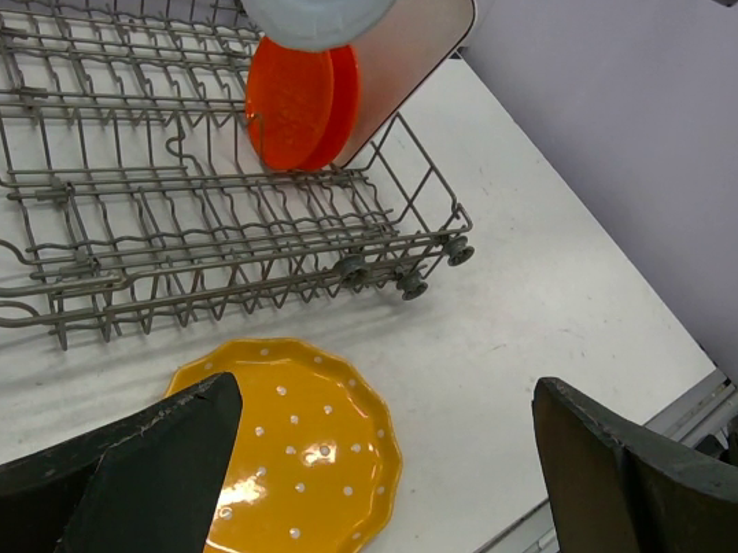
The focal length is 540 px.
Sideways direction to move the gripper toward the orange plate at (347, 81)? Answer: Left
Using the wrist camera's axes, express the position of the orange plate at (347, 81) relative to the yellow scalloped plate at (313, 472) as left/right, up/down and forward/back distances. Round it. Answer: Right by 2 cm, then up by 35 cm, then forward by 9 cm
